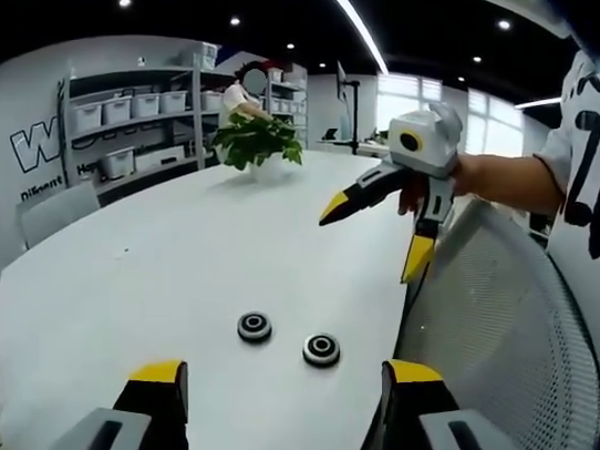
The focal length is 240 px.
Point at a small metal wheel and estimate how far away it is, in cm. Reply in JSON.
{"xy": [321, 349], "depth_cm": 25.1}
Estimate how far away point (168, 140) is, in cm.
238.3
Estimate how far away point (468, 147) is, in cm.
391.0
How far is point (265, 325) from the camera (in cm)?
28.2
